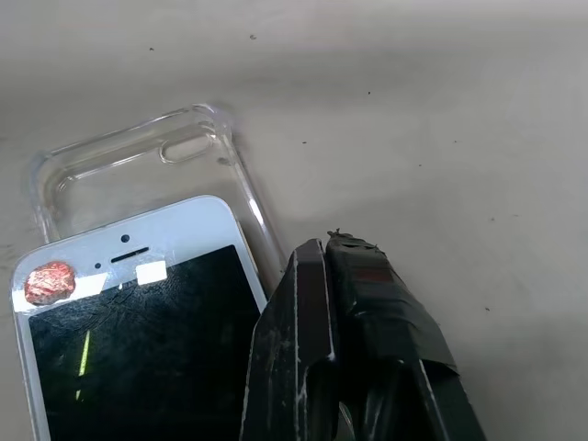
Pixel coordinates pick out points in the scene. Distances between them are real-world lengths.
Point (x=383, y=29) and point (x=536, y=390) sit about 5.1 inches from each other.
In this image, the depth of point (x=283, y=149) is roughly 4.7 inches.
As for point (x=438, y=221) and point (x=198, y=333), the farther away is point (x=438, y=221).
In the real scene, point (x=283, y=149) and point (x=438, y=221) are separated by 2.2 inches, point to point.
The picture puts point (x=503, y=124) at a depth of 5.0 inches.
Of point (x=207, y=171) and point (x=383, y=29), the lower depth value goes to point (x=207, y=171).
Taking depth into account, point (x=198, y=333) and point (x=207, y=171) are 2.0 inches apart.
Along the camera's viewing axis, point (x=536, y=390) is 3.8 inches out.
